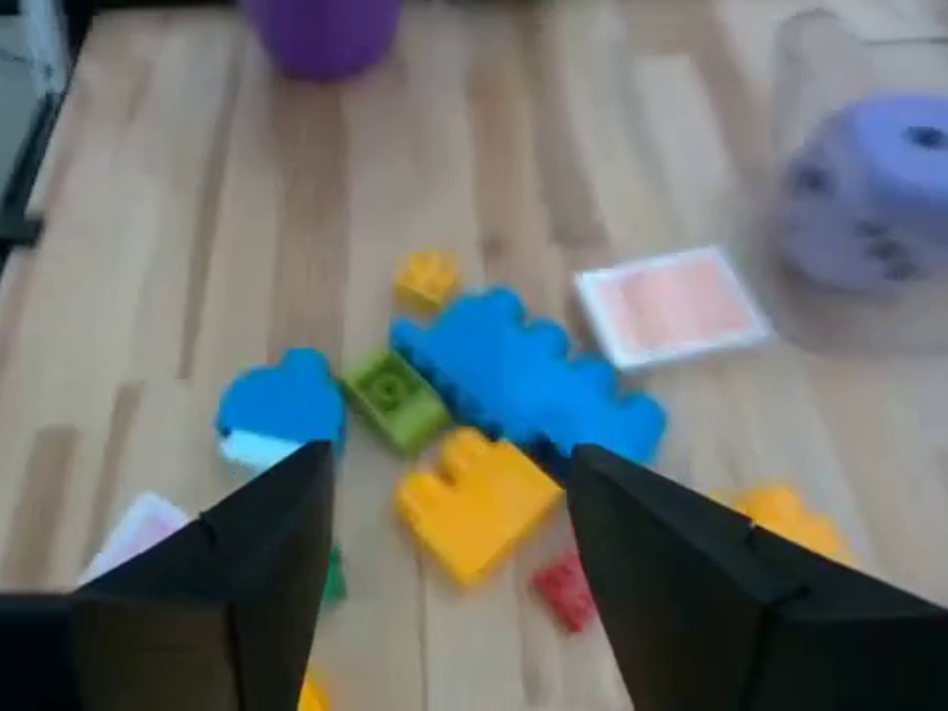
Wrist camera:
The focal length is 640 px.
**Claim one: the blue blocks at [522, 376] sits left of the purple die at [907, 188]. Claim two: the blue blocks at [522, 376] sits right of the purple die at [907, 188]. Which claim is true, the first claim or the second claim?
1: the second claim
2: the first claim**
2

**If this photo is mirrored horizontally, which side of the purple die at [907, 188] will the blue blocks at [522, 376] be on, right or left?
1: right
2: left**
1

